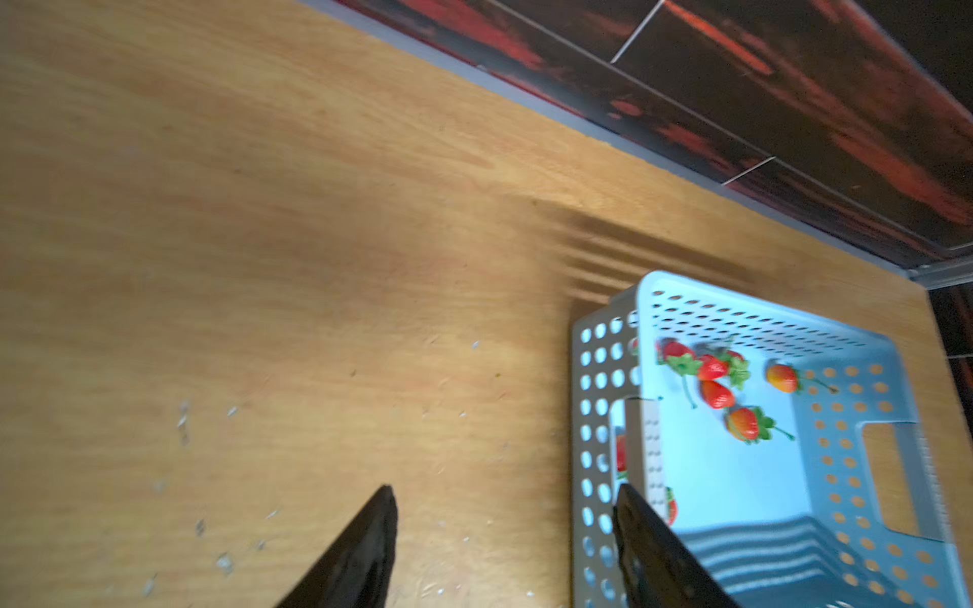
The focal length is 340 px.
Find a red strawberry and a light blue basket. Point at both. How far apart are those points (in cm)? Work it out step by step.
Red strawberry: at (717, 395), depth ≈ 29.4 cm
Light blue basket: at (778, 522), depth ≈ 30.1 cm
Difference in the image plane ≈ 12.2 cm
Depth difference = 30.1 - 29.4 = 0.7 cm
Distance = sqrt(difference in the image plane^2 + depth difference^2) = sqrt(12.2^2 + 0.7^2) = 12.2 cm
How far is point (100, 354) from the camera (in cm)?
15.5
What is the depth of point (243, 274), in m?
0.18
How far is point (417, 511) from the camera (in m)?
0.19
